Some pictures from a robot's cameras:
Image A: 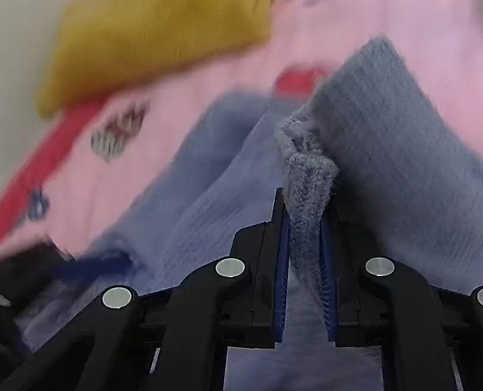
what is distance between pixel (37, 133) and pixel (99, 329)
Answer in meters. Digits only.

0.893

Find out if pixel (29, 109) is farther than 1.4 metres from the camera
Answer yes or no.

no

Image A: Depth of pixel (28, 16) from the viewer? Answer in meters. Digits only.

0.682

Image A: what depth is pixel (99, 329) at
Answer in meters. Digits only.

0.067

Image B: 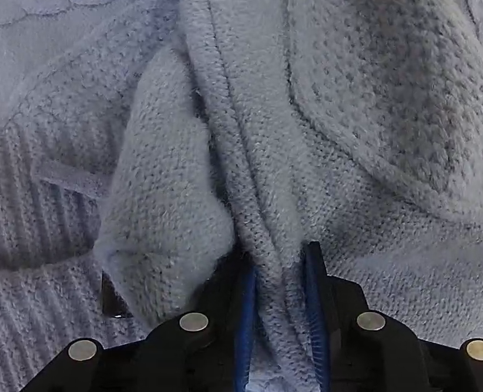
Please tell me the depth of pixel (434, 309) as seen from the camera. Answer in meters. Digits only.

0.122

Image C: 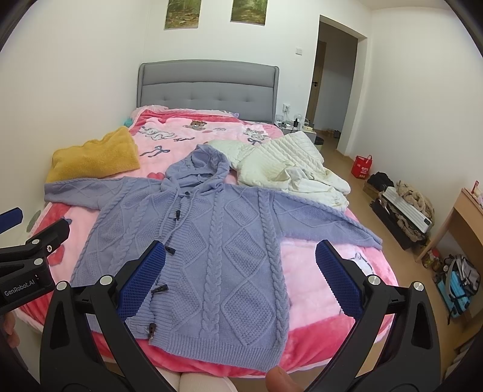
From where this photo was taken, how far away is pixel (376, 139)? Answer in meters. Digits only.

1.865

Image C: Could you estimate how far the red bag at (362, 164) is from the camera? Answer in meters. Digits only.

1.968

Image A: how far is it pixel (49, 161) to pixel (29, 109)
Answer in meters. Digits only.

0.249

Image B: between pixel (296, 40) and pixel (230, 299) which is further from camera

pixel (296, 40)

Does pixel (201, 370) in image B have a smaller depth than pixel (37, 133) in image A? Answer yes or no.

yes

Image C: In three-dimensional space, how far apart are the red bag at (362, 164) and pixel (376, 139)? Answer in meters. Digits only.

0.410

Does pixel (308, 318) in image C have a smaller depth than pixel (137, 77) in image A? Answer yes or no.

yes

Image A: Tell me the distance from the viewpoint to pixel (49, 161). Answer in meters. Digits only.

0.625

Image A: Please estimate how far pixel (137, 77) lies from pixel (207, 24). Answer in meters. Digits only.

0.152

